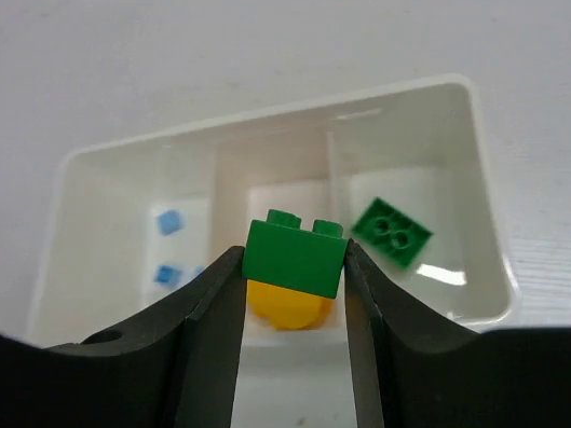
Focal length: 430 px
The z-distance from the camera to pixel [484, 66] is 0.33 m.
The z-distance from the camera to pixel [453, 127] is 0.26 m.
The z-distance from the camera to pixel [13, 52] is 0.55 m.
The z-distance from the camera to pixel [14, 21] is 0.58 m.
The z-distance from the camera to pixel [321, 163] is 0.32 m.
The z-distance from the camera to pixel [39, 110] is 0.50 m.
